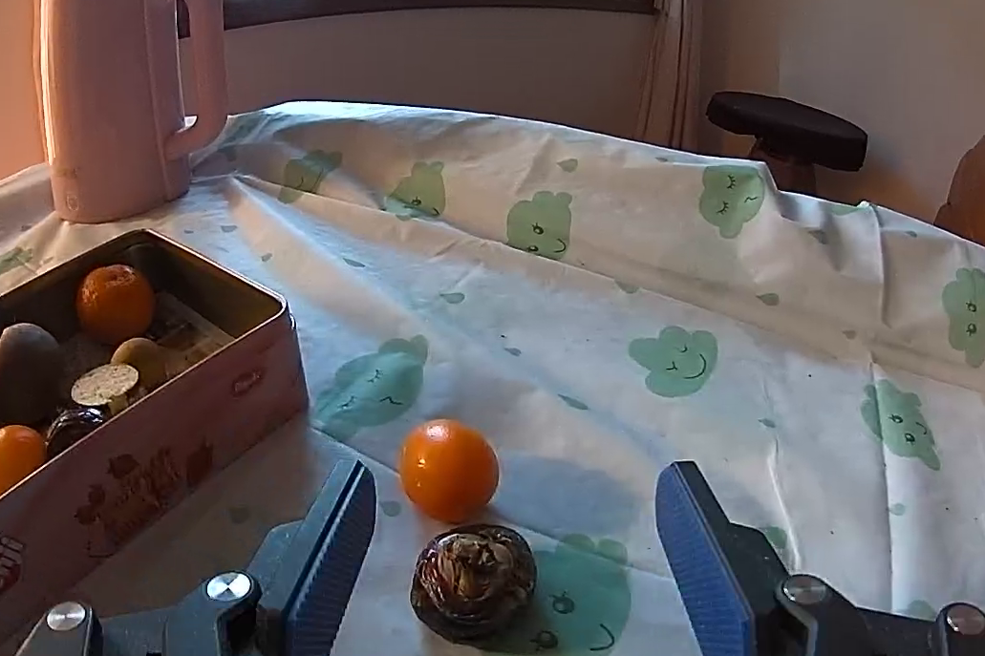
Measured across, the orange at pixel (449, 469) comes to 3.6 centimeters.
The orange at pixel (449, 469) lies at roughly 18.9 centimeters from the camera.
Of the pink kettle and the brown fruit at pixel (19, 378), the lower depth value goes to the brown fruit.
